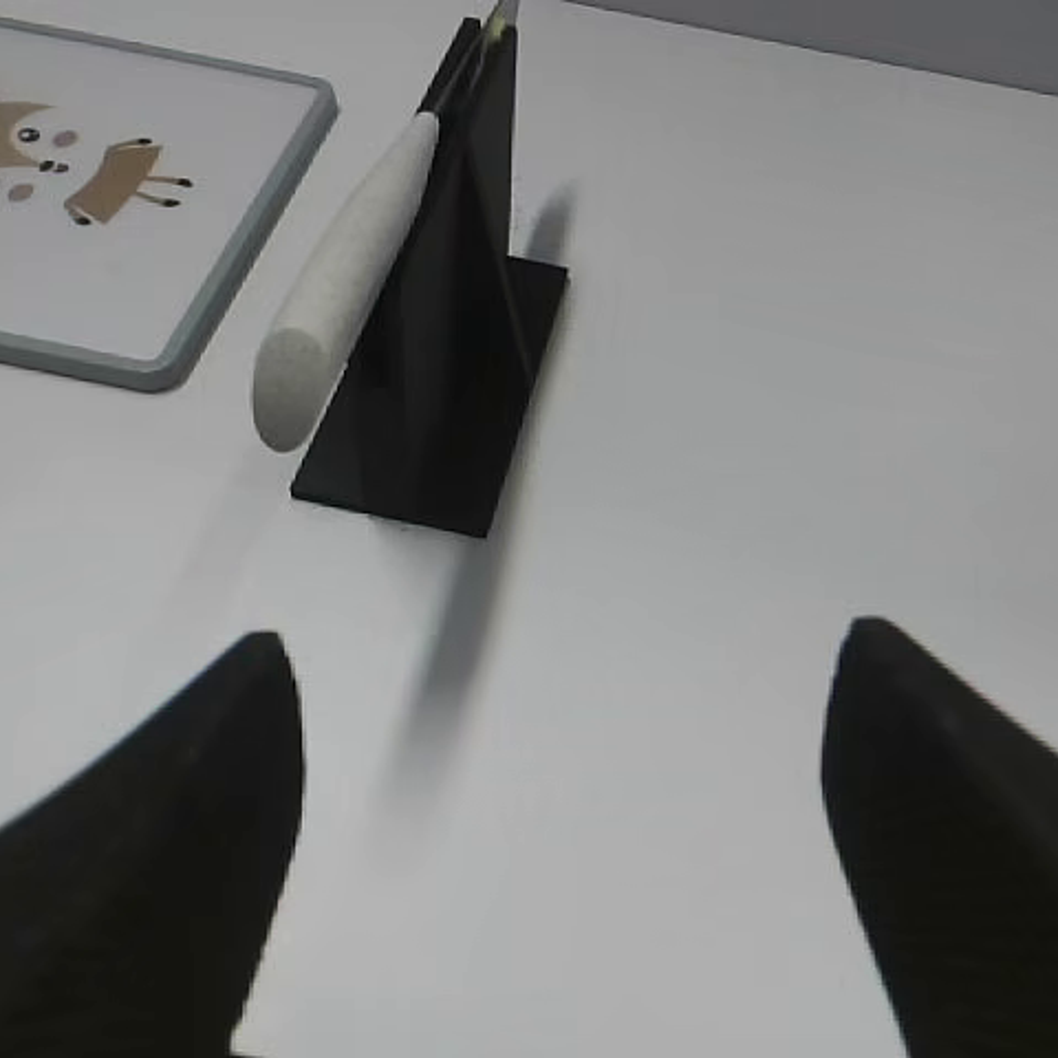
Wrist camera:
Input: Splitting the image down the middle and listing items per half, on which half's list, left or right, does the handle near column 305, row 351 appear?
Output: left
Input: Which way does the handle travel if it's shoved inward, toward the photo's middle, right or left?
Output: right
